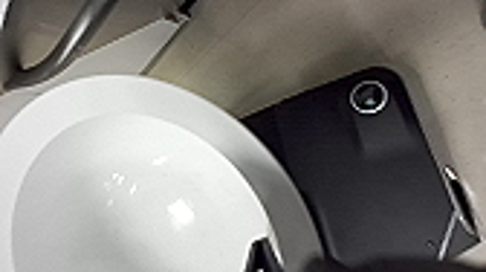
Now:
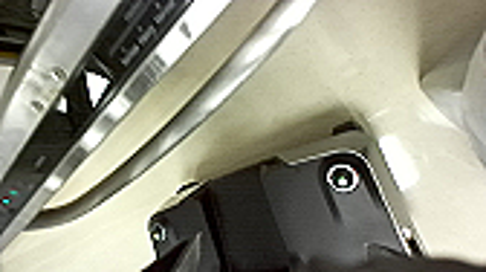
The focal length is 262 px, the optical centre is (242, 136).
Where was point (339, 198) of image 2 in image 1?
[363, 119]
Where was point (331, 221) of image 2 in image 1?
[350, 152]
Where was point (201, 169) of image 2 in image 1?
hidden
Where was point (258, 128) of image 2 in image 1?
[283, 84]
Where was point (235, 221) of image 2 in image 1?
hidden
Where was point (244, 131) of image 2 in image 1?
[268, 87]
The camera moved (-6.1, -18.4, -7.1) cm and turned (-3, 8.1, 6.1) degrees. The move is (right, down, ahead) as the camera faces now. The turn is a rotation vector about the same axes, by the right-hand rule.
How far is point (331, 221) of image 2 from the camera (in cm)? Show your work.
Same point in image 1: (350, 152)
Lens distortion: small
Corrected for the turn = (350, 152) rotated by (3, -8.1, -6.1) degrees = (309, 129)
Parallax in y = 129 − 221 = -92 px
Pixels from centre = 129 − 136 = -7 px
Depth = (focal length × move down − pixels from centre × move ahead) ÷ parallax = (262 × (-18.4) − (-7) × (-7.1)) ÷ (-92) = (-4820.8 − 49.7) ÷ (-92) = -4870.5 ÷ (-92) = 52.9 cm
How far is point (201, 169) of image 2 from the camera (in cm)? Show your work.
Same point in image 1: hidden, so can't triangulate
Depth by eye ≈ 100.5 cm
